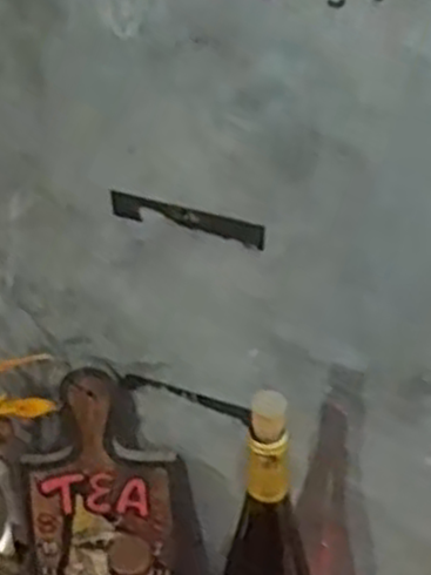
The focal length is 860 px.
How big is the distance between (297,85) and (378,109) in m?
0.051

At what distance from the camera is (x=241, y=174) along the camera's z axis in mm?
574

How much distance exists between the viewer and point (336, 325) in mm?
625

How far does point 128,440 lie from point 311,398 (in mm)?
187

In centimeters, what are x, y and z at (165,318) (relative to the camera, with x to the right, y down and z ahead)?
(-4.1, 2.4, 69.3)

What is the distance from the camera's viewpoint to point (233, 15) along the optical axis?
511 millimetres

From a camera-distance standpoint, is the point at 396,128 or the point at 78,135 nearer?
the point at 396,128

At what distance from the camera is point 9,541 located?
0.849m

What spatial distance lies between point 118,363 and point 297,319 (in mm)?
179

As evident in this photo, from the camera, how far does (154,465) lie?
2.506ft

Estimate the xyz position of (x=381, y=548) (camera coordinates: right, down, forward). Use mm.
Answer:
(134, 212, 740)

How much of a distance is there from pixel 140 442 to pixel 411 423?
0.244 m

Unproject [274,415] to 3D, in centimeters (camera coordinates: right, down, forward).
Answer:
(3.8, 8.5, 59.1)

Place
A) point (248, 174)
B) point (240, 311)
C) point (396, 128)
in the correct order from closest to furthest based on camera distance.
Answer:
point (396, 128), point (248, 174), point (240, 311)

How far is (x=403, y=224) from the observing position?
21.84 inches

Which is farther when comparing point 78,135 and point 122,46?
point 78,135

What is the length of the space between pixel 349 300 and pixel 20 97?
0.916 ft

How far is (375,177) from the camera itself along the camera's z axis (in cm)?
54.4

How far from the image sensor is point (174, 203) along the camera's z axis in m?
0.609

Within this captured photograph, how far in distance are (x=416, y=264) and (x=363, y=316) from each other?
6.0cm

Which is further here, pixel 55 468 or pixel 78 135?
pixel 55 468

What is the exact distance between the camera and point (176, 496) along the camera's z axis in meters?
0.783

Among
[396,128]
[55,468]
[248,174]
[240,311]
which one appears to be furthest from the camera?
[55,468]
